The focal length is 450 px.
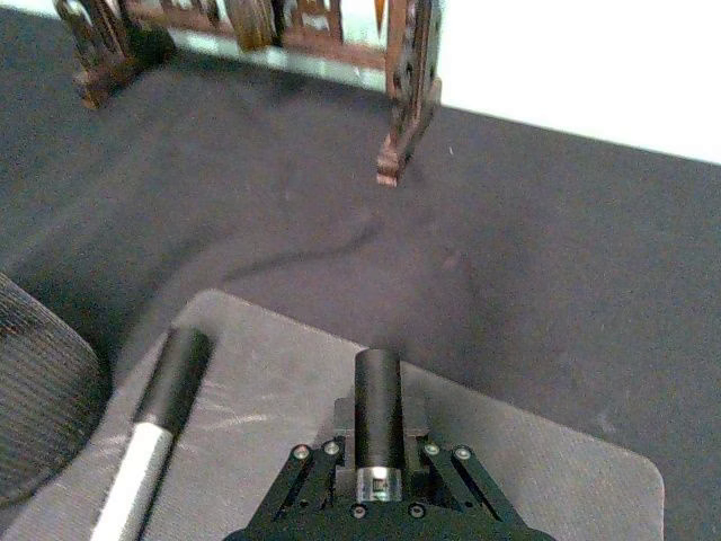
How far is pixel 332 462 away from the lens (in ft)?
0.42

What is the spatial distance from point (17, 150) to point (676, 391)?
43.4 centimetres

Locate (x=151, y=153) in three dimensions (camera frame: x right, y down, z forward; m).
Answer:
(-0.146, -0.083, 0.313)

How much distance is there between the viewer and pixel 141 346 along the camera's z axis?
8.64 inches

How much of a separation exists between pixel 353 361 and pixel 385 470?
0.07m

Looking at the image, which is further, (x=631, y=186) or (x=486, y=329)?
(x=631, y=186)

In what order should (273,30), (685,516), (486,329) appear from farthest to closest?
(273,30), (486,329), (685,516)

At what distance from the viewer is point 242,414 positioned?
0.20 meters

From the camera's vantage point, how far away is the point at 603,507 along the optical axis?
171 millimetres

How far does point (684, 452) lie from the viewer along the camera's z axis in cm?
18.1

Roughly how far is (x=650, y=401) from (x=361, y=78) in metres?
0.29

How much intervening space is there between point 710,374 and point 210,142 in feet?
1.06

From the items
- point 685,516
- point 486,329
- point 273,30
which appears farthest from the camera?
point 273,30

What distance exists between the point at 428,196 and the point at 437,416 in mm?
137

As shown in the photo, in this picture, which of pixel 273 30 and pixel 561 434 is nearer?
pixel 561 434

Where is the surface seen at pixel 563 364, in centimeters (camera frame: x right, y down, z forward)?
(9.6, 4.4, 20.6)

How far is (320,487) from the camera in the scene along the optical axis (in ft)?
0.39

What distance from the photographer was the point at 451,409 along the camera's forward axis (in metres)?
0.20

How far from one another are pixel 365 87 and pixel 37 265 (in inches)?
10.14

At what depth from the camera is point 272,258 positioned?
251 millimetres

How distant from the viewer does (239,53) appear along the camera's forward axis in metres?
0.39

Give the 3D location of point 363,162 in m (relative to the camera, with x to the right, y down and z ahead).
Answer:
(0.004, -0.072, 0.297)

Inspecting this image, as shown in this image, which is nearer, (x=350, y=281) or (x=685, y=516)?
(x=685, y=516)
